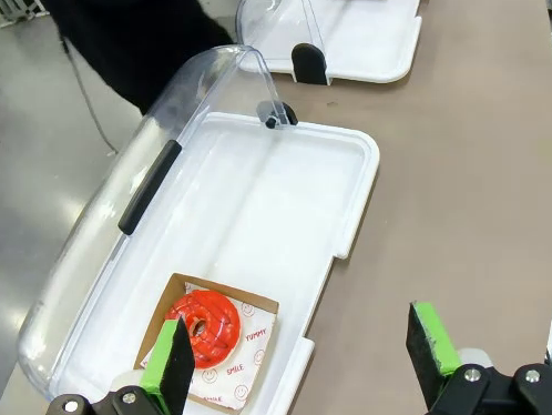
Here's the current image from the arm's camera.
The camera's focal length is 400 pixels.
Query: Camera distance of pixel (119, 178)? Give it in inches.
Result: 14.9
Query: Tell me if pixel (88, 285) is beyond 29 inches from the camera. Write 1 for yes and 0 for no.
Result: 0
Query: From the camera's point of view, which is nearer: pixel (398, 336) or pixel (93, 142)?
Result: pixel (398, 336)
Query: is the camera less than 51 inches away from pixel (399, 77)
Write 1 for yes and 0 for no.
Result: 1
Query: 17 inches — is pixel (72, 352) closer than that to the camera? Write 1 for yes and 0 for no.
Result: 1
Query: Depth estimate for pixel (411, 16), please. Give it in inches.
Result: 25.3
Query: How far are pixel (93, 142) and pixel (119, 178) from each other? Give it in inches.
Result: 81.1
